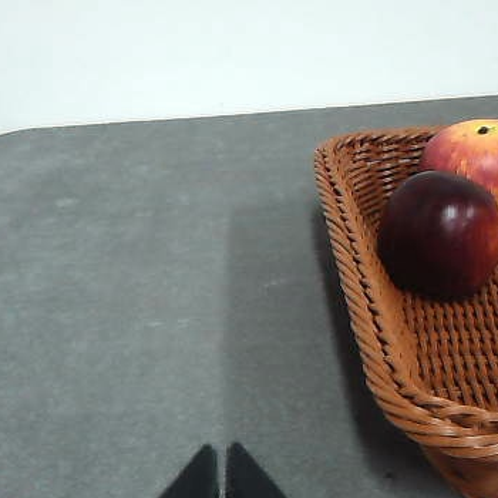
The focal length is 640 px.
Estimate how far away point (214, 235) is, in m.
0.461
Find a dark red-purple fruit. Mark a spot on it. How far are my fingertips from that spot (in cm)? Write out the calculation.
Where the fingertips would meet: at (227, 463), depth: about 12.3 cm
Dark red-purple fruit: at (441, 225), depth: about 32.1 cm
Ahead = object depth - fingertip depth = 32.1 - 12.3 = 19.8 cm
Right of the fingertips: about 10.7 cm
Down from the fingertips: about -7.1 cm
Straight-line distance = sqrt(ahead^2 + right^2 + down^2) = sqrt(19.8^2 + 10.7^2 + (-7.1)^2) = 23.6 cm
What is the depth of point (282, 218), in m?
0.475
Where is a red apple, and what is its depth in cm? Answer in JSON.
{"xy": [491, 151], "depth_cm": 35.7}
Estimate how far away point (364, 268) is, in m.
0.286
